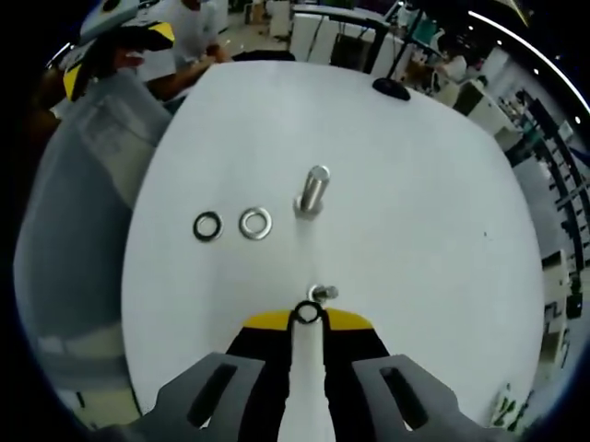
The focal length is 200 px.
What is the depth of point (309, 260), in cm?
20.0
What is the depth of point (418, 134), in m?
0.322
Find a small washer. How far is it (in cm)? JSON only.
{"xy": [251, 212], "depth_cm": 21.0}
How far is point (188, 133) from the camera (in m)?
0.246
